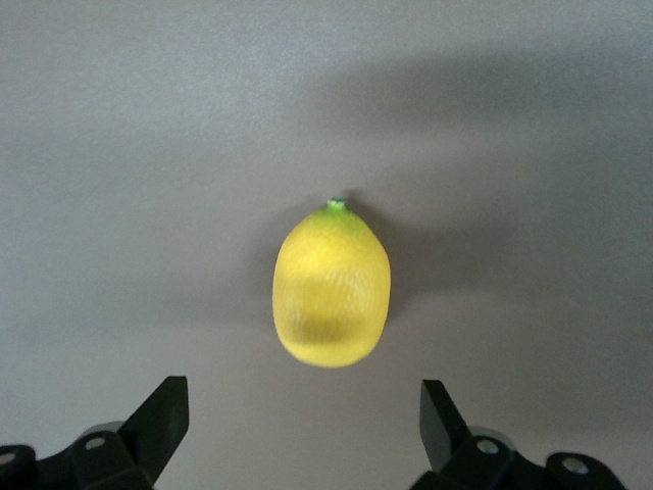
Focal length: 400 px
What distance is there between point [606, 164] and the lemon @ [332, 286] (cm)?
15.9 centimetres
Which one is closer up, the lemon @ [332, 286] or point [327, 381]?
the lemon @ [332, 286]
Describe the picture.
A yellow lemon with a green tip sits on a plain grey surface, with two black gripper fingers at the bottom edge.
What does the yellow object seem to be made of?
It looks like smooth plastic, though it could be real fruit.
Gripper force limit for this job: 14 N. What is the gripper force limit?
14 N
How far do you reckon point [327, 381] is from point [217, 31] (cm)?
22.5 centimetres
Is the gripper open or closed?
The gripper is open.
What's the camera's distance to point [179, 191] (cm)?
23.3 centimetres
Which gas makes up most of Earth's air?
Nitrogen
